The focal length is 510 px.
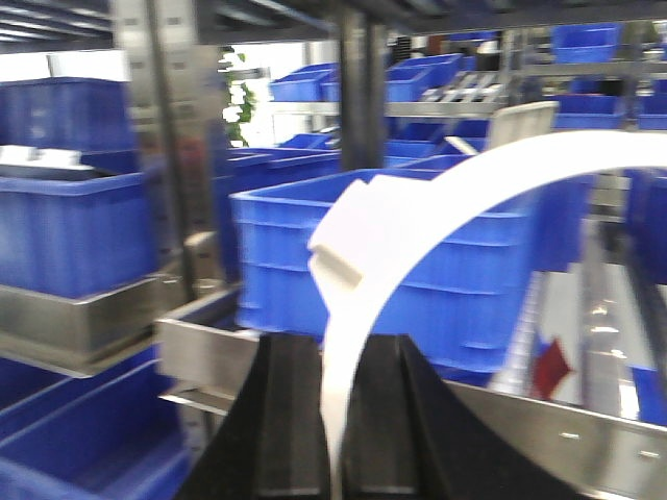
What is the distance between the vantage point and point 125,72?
671 millimetres

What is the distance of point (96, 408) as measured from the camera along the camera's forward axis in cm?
102.6

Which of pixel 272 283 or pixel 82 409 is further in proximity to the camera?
pixel 82 409

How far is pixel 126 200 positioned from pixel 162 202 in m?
0.053

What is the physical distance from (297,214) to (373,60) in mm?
736

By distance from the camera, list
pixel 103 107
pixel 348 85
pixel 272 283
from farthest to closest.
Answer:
pixel 103 107
pixel 348 85
pixel 272 283

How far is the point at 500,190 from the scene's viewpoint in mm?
106

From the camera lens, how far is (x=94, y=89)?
1.297 metres

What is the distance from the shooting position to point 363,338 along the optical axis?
103 mm

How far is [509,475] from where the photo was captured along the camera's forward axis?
0.231ft

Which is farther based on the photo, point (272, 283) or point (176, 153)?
point (176, 153)

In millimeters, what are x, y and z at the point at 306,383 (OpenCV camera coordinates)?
(-5, 28, 96)

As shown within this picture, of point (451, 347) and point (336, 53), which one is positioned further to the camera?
point (336, 53)

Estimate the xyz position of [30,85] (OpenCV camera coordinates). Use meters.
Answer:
(-0.695, -0.342, 1.198)

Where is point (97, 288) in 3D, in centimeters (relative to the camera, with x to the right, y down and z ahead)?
(-32.3, 7.3, 71.3)

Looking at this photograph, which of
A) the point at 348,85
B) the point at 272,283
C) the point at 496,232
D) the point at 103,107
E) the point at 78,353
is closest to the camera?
the point at 496,232

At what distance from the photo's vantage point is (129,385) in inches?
43.39

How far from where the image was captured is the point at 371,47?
3.849 ft

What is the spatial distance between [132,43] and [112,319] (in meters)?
0.369

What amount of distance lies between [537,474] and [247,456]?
41 millimetres

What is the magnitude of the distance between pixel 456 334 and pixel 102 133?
1137 mm

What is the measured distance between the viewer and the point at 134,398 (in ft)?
3.640

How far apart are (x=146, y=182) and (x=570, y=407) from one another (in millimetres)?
574
